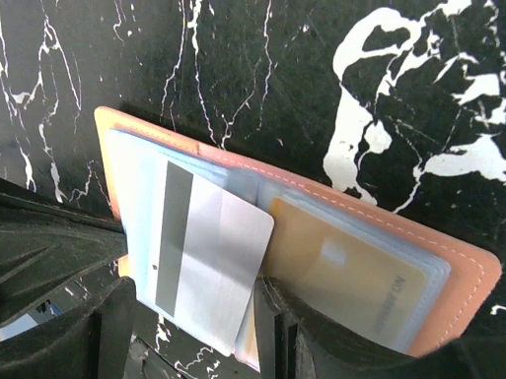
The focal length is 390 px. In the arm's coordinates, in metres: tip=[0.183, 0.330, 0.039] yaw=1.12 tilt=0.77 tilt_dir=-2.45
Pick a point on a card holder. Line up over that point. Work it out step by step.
Card holder: at (474, 270)
Spot straight below the gripper: (218, 266)
Error right in the image ≈ 0.081 m
Error up in the image ≈ 0.036 m
Image right, in the arm's axes = (cos(yaw), sin(yaw)) = (cos(1.12), sin(1.12)) = (0.436, 0.900)
Image up, in the arm's axes = (-sin(yaw), cos(yaw)) = (-0.900, 0.436)
Move = error right · image right + error up · image up = 0.081 · (0.436, 0.900) + 0.036 · (-0.900, 0.436) = (0.003, 0.089) m
New position = tip + move = (0.183, 0.330) + (0.003, 0.089) = (0.186, 0.419) m
Distance to move = √(0.003² + 0.089²) = 0.089 m
Lined up already (within 0.02 m)? 0.089 ≥ 0.02, so no
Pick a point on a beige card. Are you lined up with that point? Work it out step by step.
Beige card: at (358, 284)
Spot straight below the gripper: (218, 266)
Error right in the image ≈ 0.054 m
Error up in the image ≈ 0.019 m (as if seen from straight overhead; perspective puts the point's pixel below the landing spot)
Image right, in the arm's axes = (cos(yaw), sin(yaw)) = (cos(1.12), sin(1.12)) = (0.436, 0.900)
Image up, in the arm's axes = (-sin(yaw), cos(yaw)) = (-0.900, 0.436)
Move = error right · image right + error up · image up = 0.054 · (0.436, 0.900) + 0.019 · (-0.900, 0.436) = (0.006, 0.057) m
New position = tip + move = (0.183, 0.330) + (0.006, 0.057) = (0.189, 0.387) m
Distance to move = √(0.006² + 0.057²) = 0.057 m
Lined up (within 0.02 m)? 0.057 ≥ 0.02, so no
